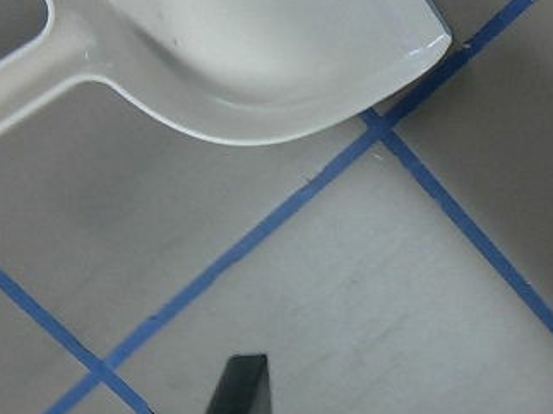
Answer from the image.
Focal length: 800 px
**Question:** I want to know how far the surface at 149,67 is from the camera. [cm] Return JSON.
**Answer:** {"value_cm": 48.1}

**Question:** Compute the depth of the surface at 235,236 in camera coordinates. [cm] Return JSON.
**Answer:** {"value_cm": 50.9}

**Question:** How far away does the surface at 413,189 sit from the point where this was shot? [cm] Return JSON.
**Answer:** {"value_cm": 49.1}

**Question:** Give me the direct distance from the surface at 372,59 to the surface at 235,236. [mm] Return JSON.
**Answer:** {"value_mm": 140}

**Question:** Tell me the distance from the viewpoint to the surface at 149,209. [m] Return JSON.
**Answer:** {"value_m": 0.510}

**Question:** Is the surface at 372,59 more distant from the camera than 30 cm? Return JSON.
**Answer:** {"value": true}

